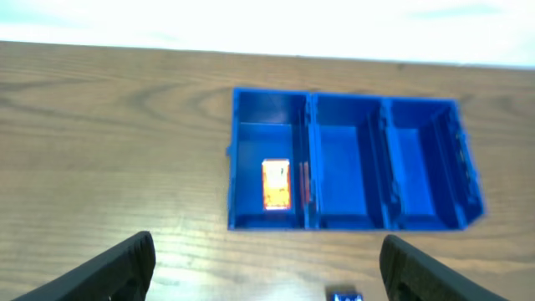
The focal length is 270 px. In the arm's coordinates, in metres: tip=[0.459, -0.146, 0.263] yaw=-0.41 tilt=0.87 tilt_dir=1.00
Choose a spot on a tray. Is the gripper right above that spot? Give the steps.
Tray: pixel (426, 170)
Spot straight below the gripper: (234, 257)
Error right in the picture: about 0.278 m
Error up in the picture: about 0.132 m
Picture right, in the arm's axes = (cos(yaw), sin(yaw)) = (cos(-0.41), sin(-0.41)) = (0.917, -0.399)
Picture up, in the arm's axes = (-sin(yaw), cos(yaw)) = (0.399, 0.917)
Move = error right * picture right + error up * picture up = 0.278 * (0.917, -0.399) + 0.132 * (0.399, 0.917) = (0.308, 0.010) m
Target = tip + move = (0.459, -0.146) + (0.308, 0.010) = (0.767, -0.136) m
Distance to move = sqrt(0.308^2 + 0.010^2) = 0.308 m
Lined up (within 0.02 m)? 0.308 >= 0.02, so no
